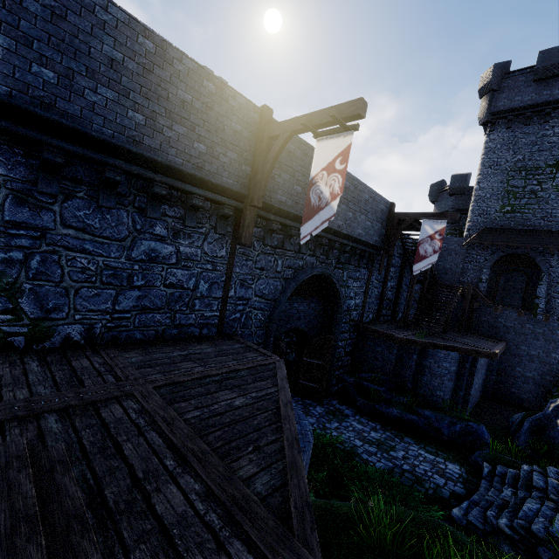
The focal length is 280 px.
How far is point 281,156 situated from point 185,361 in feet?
22.4

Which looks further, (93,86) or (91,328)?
(91,328)

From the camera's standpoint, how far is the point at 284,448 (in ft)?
13.3

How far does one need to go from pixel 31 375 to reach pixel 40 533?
3783mm

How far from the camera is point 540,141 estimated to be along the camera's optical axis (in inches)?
755

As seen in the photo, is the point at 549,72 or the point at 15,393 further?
the point at 549,72

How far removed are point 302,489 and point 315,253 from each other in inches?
368

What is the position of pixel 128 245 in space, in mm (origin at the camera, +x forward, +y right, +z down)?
(6676, -3599, -803)

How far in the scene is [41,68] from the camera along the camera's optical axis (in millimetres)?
4770

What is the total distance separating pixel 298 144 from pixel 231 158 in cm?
296

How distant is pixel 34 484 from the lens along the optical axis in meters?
2.54

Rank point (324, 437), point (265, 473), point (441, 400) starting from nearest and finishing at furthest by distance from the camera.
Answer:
point (265, 473) < point (324, 437) < point (441, 400)

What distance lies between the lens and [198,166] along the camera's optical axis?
708 cm

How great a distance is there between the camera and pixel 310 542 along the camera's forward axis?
106 inches

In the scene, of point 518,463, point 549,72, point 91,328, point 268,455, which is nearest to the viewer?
point 268,455

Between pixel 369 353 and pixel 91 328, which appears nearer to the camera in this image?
pixel 91 328

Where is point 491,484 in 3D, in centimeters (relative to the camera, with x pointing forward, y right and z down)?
(891, 675, 653)

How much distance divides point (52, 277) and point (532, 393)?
25.9m

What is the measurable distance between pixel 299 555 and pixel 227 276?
712cm

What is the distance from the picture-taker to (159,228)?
23.4ft

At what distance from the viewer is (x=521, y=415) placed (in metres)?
14.4

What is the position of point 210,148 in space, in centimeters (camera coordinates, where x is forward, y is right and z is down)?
(721, -179, -339)

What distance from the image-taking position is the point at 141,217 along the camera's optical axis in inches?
267
